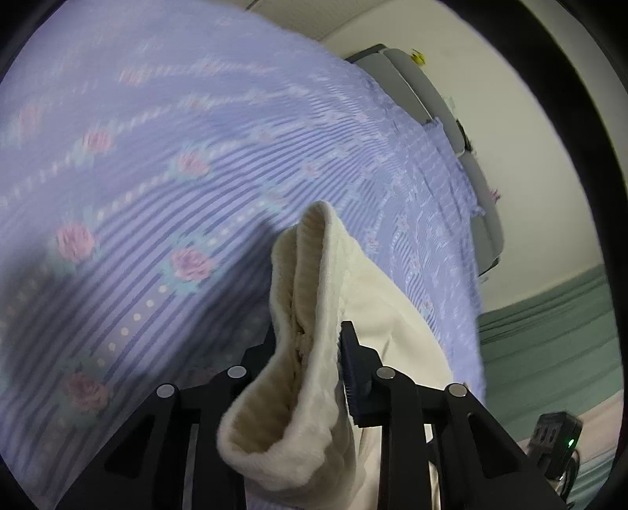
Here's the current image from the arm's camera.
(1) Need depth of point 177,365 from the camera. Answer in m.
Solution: ~0.09 metres
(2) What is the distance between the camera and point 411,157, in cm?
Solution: ~86 centimetres
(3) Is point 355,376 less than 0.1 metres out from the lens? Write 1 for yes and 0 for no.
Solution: 1
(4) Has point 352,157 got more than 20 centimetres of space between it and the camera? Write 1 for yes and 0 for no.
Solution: 1
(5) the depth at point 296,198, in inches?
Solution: ~8 inches
